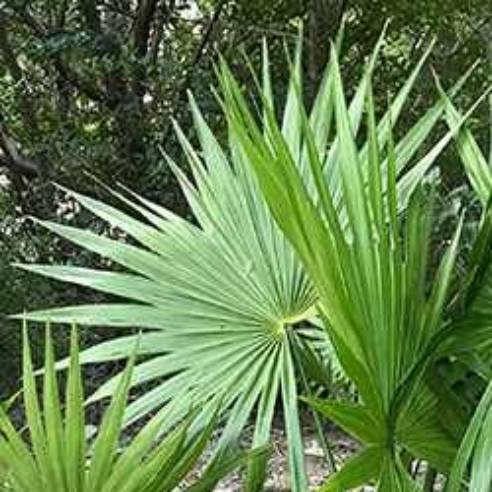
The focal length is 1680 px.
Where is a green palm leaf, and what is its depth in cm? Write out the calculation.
Location: (217, 278)
Opposite edges: (138, 416), (331, 69)
Size in the image = sqrt((331 - 138)^2 + (416 - 69)^2) = 397 px
Real size: about 51.7 cm
Distance from the camera = focal length * real size / size in the image = 1680 * 51.7 / 397 = 218.8 cm
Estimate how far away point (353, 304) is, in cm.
181.3
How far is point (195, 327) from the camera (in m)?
2.18
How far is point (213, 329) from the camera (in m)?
2.18
